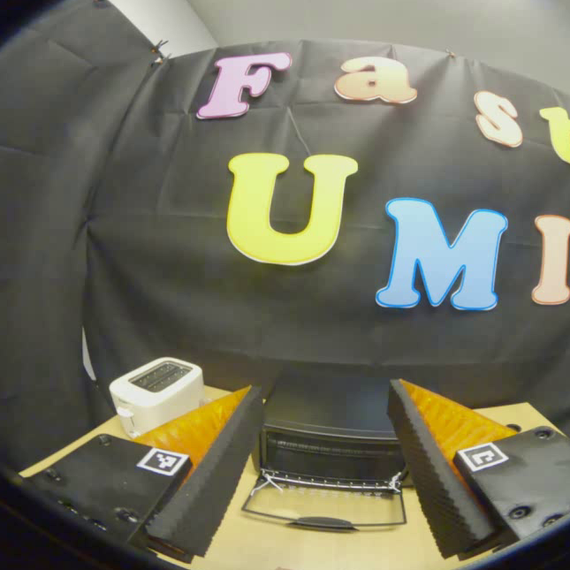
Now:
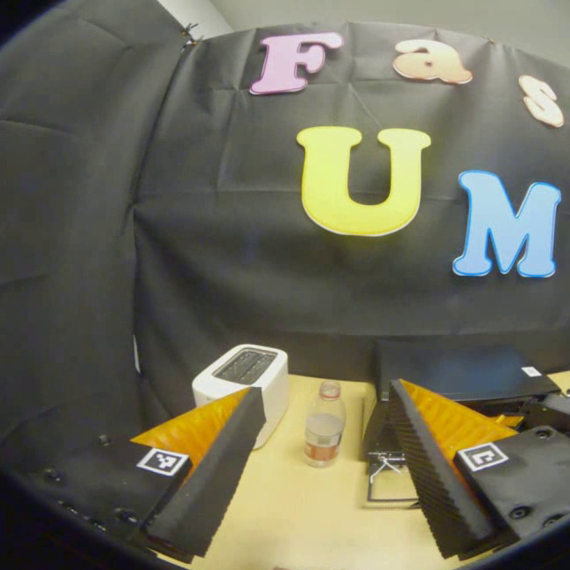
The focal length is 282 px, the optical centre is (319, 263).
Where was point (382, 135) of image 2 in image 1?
[308, 162]
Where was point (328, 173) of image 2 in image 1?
[252, 201]
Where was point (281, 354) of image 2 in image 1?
[196, 370]
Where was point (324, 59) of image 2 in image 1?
[269, 82]
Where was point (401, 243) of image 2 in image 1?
[325, 271]
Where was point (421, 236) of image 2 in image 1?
[348, 265]
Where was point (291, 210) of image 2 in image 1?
[220, 235]
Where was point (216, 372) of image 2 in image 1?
[133, 379]
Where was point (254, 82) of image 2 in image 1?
[202, 106]
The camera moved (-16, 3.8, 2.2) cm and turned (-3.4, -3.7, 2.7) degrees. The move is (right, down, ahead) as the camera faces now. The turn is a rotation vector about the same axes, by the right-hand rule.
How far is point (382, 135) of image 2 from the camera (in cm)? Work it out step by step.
Same point in image 1: (308, 162)
Lens distortion: too large to triangulate
Depth ~ 66.0 cm
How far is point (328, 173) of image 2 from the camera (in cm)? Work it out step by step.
Same point in image 1: (252, 201)
Lens distortion: too large to triangulate
Depth ~ 68.8 cm
